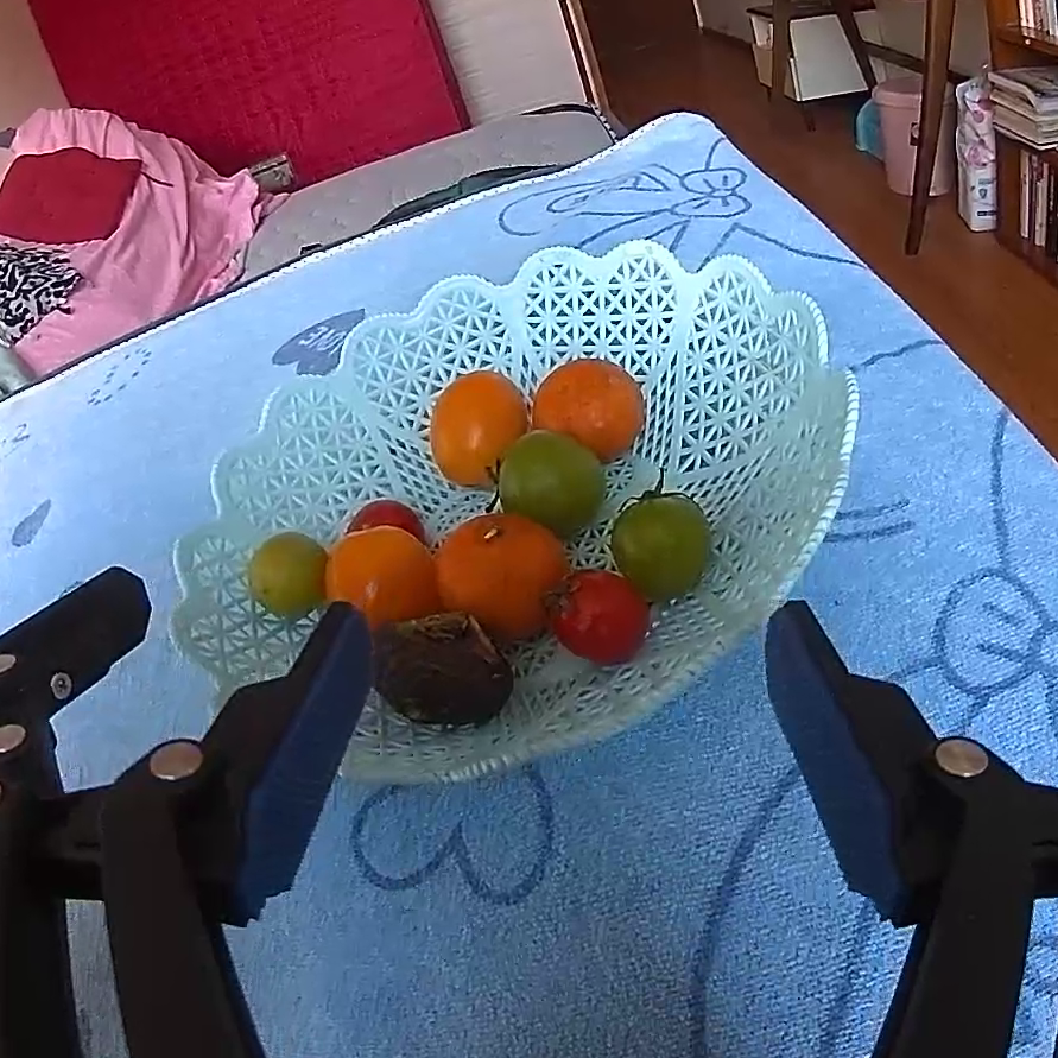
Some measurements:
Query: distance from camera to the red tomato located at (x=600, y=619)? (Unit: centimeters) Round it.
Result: 19 centimeters
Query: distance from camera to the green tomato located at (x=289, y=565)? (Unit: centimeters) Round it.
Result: 22 centimeters
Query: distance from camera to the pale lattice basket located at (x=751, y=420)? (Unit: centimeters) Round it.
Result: 23 centimeters
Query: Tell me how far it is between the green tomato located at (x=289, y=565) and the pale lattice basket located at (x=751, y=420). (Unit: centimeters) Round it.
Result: 16 centimeters
